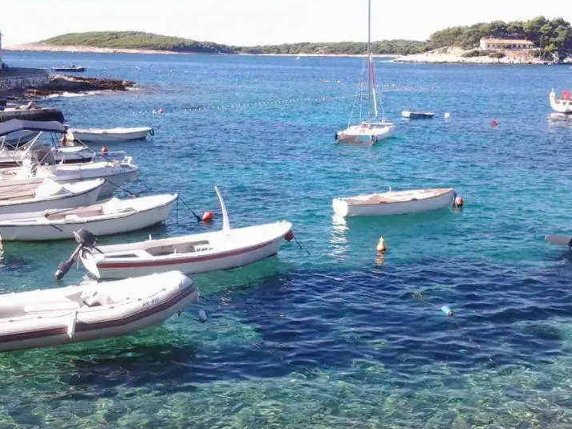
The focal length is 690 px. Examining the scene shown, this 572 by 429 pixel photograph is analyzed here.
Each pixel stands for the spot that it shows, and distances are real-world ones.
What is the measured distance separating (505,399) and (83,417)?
9101 mm

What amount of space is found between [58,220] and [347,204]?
11.8 metres

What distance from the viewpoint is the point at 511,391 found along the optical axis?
15.5 m

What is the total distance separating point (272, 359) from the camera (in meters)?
17.3

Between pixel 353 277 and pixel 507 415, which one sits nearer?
pixel 507 415

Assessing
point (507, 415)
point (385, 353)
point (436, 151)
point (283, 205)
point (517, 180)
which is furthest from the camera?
point (436, 151)

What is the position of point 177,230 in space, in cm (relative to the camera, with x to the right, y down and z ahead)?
(-450, 67, 2906)

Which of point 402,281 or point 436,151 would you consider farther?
point 436,151

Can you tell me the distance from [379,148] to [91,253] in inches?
1288

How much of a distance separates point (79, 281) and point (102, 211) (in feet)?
18.8

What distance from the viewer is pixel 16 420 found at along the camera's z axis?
1464 cm

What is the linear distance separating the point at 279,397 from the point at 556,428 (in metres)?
5.86

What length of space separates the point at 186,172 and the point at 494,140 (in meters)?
27.1

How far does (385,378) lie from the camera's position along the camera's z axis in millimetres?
16252

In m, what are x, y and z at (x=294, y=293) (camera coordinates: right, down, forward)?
(0.28, 2.50, 21.86)

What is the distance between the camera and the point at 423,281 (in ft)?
74.5

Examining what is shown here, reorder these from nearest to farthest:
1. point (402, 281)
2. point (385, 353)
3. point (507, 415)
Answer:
point (507, 415)
point (385, 353)
point (402, 281)

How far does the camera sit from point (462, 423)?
1431 cm

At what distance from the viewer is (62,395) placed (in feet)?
51.1

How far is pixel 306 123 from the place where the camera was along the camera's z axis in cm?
6697

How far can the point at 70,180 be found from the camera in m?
33.9

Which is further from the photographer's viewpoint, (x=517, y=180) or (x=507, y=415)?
(x=517, y=180)

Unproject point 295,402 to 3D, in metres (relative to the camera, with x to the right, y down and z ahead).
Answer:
(0.21, 4.13, 15.19)
